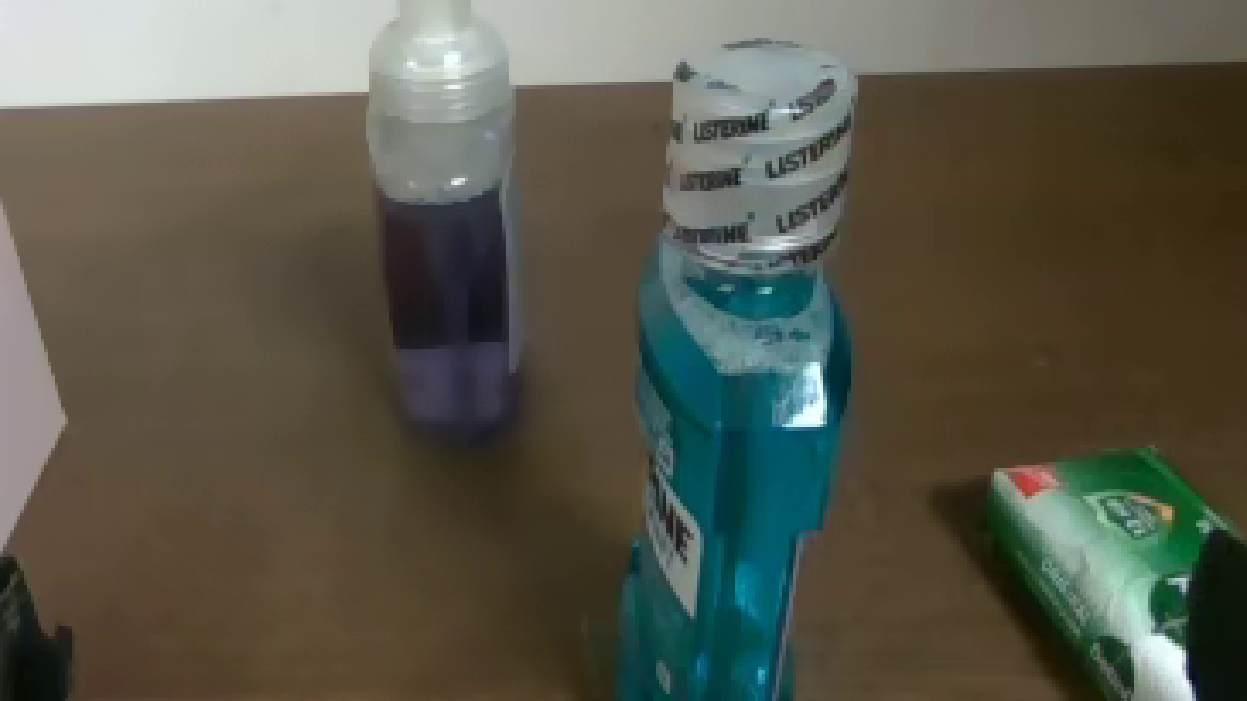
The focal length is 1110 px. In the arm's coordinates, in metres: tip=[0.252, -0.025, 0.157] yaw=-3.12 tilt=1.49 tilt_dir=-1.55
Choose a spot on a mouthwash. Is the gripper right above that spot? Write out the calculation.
Mouthwash: pixel (732, 494)
Going straight down, the gripper lands: below the image
Error right in the image: about 0.030 m
Error up in the image: about 0.081 m
Image right, in the arm's axes = (cos(yaw), sin(yaw)) = (cos(-3.12), sin(-3.12)) = (-1.000, -0.022)
Image up, in the arm's axes = (-sin(yaw), cos(yaw)) = (0.022, -1.000)
Move = error right * image right + error up * image up = 0.030 * (-1.000, -0.022) + 0.081 * (0.022, -1.000) = (-0.028, -0.082) m
Goal = tip + move = (0.252, -0.025) + (-0.028, -0.082) = (0.224, -0.107) m
Distance to move = sqrt((-0.028)^2 + (-0.082)^2) = 0.087 m
Lined up (within 0.02 m)? 0.087 >= 0.02, so no
